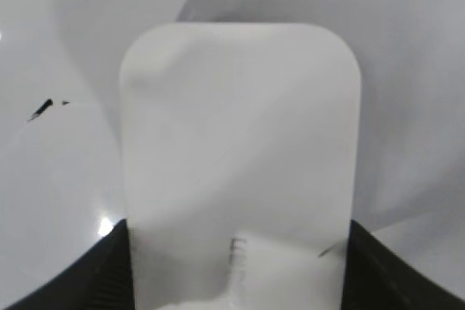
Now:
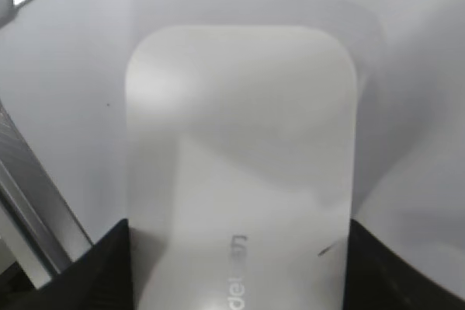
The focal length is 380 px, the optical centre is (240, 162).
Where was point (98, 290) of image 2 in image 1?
on the gripper
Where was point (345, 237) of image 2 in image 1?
on the gripper
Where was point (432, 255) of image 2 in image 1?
[51, 208]
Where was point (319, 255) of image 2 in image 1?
moved
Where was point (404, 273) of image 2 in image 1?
on the gripper
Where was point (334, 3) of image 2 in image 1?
out of view
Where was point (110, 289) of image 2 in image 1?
on the gripper
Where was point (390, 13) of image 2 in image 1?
out of view
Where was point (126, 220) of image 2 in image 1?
on the gripper
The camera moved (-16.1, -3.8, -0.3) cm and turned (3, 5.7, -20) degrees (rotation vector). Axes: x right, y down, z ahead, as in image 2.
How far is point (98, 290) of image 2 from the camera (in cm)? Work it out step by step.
In image 1: it moves with the camera, so can't triangulate
Depth by eye ≈ 8.3 cm
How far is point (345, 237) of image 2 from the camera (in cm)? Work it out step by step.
In image 1: it moves with the camera, so can't triangulate
Depth by eye ≈ 10.3 cm
